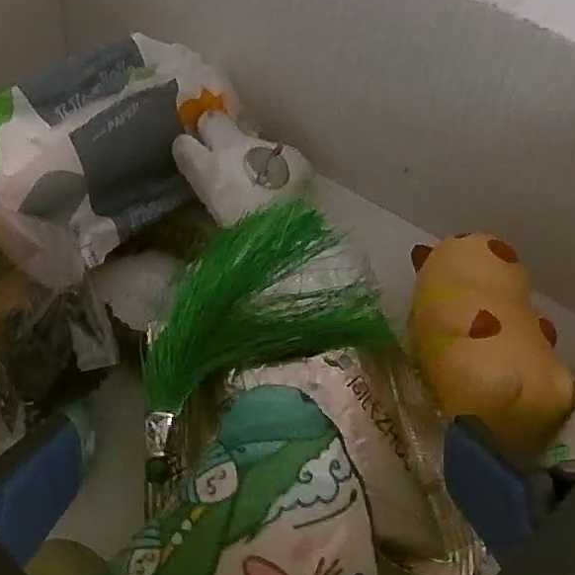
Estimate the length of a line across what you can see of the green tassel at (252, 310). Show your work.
Real span ≈ 4.2 cm
Endpoints: (226, 228), (269, 364)
Span in pixels = √((269 − 226)² + (364 − 228)²) = 143 px
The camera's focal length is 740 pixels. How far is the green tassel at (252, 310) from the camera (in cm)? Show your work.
Distance from the camera = focal length × real span ÷ span in pixels = 740 × 4.2 ÷ 143 = 21.7 cm
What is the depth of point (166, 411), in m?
0.204
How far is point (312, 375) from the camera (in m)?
0.208
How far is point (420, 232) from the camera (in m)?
0.291
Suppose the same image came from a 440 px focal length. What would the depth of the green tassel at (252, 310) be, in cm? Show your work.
Distance from the camera = focal length × real span ÷ span in pixels = 440 × 4.2 ÷ 143 = 12.9 cm
